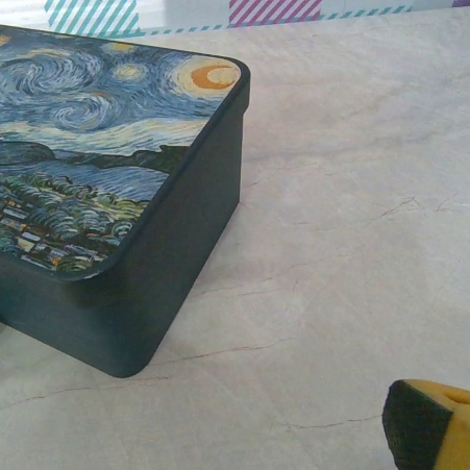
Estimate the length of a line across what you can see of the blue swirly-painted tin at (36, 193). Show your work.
Actual size ≈ 14.5 cm
Edges: (18, 329), (58, 35)
Size in the image = √((58 - 18)² + (329 - 35)²) = 297 px
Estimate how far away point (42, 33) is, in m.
0.210
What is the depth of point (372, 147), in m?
0.249
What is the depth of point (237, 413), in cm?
15.6
